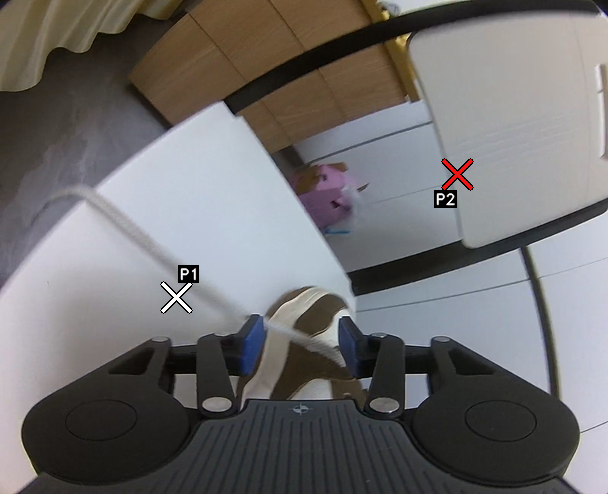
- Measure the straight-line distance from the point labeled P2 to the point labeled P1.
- 31.2 centimeters
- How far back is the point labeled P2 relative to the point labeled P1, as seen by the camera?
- 11.5 centimeters
